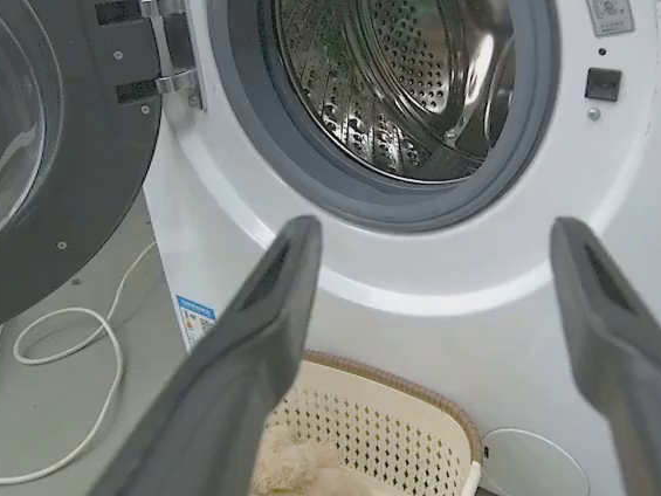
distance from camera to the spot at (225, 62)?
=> 22.4 inches
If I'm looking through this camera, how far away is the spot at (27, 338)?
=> 39.4 inches
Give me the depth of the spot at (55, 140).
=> 21.5 inches
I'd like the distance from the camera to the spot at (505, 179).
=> 17.4 inches
